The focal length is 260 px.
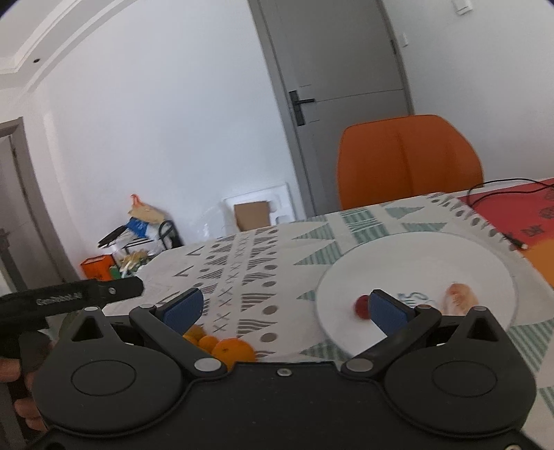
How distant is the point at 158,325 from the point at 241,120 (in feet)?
5.596

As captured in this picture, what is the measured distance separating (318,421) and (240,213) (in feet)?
5.824

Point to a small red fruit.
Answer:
(362, 307)

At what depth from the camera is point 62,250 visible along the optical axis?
6.188 feet

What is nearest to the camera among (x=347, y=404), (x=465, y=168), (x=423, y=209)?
(x=347, y=404)

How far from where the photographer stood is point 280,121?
1574mm

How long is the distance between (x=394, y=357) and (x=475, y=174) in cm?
79.2

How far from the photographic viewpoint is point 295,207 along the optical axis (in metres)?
1.795

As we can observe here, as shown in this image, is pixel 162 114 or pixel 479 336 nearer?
pixel 479 336

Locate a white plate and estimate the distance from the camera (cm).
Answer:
(450, 256), 26.0 cm

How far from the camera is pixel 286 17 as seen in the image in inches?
49.97

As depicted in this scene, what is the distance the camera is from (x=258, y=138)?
1630mm

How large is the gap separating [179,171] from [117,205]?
0.705 metres

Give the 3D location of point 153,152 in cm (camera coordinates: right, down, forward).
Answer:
(-97.1, -57.1, 168.9)

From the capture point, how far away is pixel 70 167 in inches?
68.70

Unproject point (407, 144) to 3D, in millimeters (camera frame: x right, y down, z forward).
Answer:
(385, -264, 713)

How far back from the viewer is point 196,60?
1.416 metres

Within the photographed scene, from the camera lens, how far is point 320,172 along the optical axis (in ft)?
5.512

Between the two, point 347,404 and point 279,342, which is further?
point 279,342
